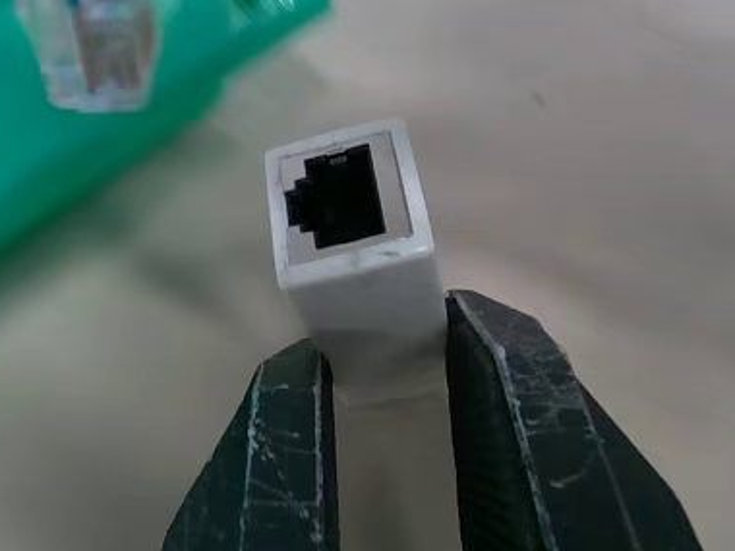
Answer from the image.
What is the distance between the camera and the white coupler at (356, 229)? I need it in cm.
That's 9.1 centimeters.
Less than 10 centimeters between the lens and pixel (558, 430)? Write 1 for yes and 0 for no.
1
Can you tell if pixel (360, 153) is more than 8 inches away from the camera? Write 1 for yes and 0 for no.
0
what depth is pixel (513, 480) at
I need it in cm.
Estimated at 6.5 centimeters.
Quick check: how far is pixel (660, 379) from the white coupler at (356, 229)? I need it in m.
Approximately 0.050 meters.
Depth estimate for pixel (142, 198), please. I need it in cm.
Depth: 14.7 centimeters.
